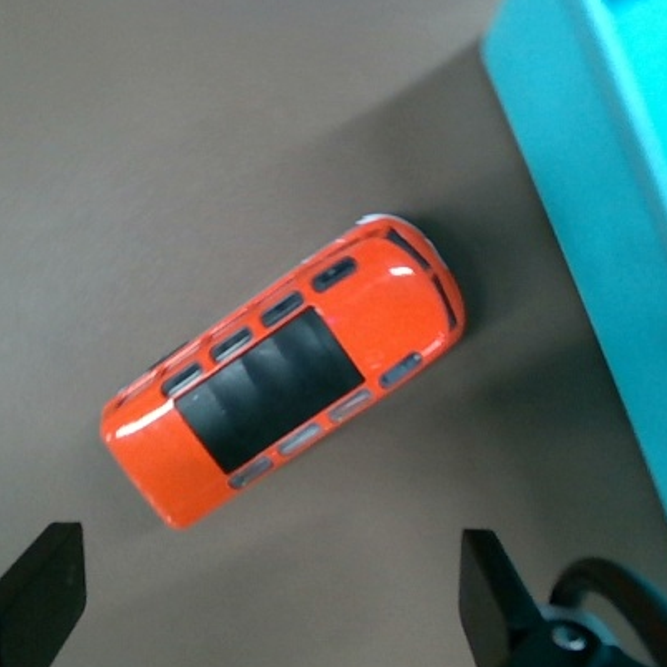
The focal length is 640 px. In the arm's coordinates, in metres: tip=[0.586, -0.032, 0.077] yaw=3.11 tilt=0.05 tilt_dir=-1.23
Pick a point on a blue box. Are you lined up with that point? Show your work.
Blue box: pixel (664, 47)
Spot straight below the gripper: (292, 450)
Gap right in the image ~ 0.135 m
Gap up in the image ~ 0.144 m
Image right, in the arm's axes = (cos(yaw), sin(yaw)) = (cos(3.11), sin(3.11)) = (-1.000, 0.032)
Image up, in the arm's axes = (-sin(yaw), cos(yaw)) = (-0.032, -1.000)
Move = gap right * image right + gap up * image up = 0.135 * (-1.000, 0.032) + 0.144 * (-0.032, -1.000) = (-0.140, -0.140) m
New position = tip + move = (0.586, -0.032) + (-0.140, -0.140) = (0.446, -0.172) m
Distance to move = sqrt((-0.140)**2 + (-0.140)**2) = 0.198 m
Lined up (within 0.02 m)? 0.198 >= 0.02, so no
